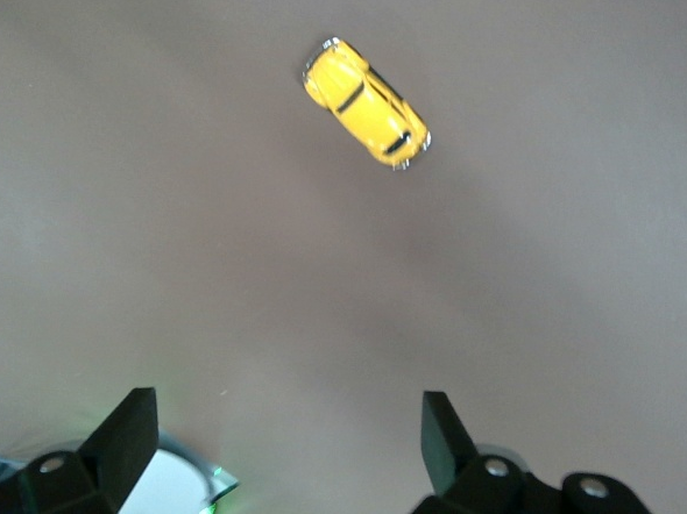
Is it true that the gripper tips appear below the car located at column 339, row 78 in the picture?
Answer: Yes.
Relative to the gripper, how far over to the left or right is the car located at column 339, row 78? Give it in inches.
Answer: Probably 1 in to the right.
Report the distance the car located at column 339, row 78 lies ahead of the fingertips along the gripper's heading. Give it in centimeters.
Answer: I'd say 19 cm.
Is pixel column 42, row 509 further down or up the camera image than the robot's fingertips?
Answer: Pixel column 42, row 509 is further down in the camera image.
